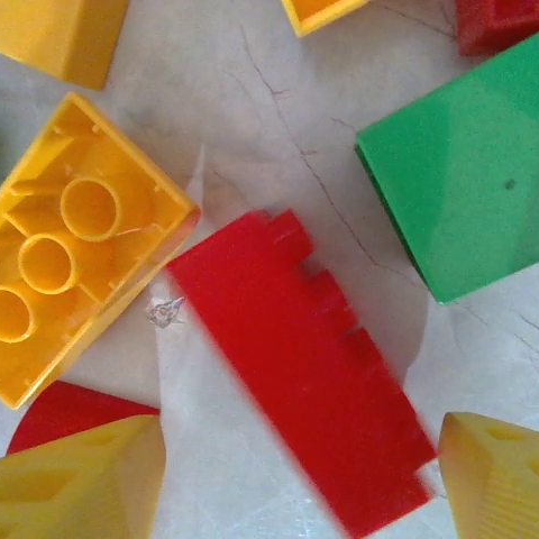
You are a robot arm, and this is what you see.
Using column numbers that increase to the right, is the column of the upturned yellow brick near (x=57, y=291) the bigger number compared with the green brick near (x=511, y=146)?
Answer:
no
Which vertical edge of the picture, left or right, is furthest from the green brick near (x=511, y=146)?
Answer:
left
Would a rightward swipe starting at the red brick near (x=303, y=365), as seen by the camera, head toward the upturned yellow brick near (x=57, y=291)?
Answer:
no
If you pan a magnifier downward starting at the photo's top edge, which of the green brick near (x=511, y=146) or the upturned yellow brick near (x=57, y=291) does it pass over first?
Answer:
the green brick
